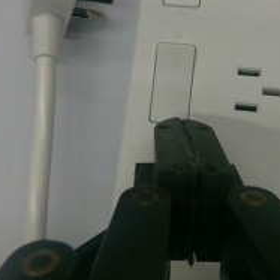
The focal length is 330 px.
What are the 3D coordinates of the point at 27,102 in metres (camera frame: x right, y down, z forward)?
(-0.050, -0.017, 0.146)

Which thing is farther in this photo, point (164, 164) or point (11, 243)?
point (11, 243)

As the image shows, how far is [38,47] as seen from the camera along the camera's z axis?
4.70 inches

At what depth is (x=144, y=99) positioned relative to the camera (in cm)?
11.4

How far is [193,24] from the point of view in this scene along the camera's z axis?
11.6 cm

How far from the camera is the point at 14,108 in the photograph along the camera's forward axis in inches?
5.76

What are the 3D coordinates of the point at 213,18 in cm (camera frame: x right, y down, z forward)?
(2.7, -4.4, 11.5)

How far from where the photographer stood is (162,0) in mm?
119

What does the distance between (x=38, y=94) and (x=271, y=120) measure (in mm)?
83

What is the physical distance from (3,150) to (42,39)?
0.054 metres

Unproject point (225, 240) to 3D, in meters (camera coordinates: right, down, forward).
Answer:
(0.019, 0.022, 0.073)

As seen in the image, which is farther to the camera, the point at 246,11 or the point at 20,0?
the point at 20,0

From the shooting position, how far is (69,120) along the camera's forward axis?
142 millimetres

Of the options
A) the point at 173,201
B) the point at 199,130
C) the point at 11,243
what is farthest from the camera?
the point at 11,243

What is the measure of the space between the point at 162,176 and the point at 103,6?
0.333ft

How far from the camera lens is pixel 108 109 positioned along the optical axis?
14.1cm

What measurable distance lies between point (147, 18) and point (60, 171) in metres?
0.072

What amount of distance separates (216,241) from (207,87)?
56 mm

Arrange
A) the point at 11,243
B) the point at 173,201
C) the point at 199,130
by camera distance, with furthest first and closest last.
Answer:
1. the point at 11,243
2. the point at 199,130
3. the point at 173,201

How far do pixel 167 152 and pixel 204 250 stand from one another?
25mm

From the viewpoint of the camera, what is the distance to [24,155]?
0.470ft

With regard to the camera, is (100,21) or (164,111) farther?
(100,21)

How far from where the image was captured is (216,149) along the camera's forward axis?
81mm
